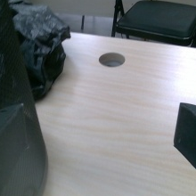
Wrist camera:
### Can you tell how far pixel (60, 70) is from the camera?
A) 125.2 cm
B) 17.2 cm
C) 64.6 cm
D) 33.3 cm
D)

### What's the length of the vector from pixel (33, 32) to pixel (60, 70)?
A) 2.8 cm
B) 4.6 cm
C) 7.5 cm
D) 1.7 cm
C)

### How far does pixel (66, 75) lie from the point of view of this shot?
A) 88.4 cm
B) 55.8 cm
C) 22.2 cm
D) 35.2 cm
D)

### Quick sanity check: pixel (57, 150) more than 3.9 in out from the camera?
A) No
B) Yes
B)

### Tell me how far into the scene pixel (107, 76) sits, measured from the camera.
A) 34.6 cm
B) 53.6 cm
A)

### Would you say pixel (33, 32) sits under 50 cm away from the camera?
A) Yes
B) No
A)

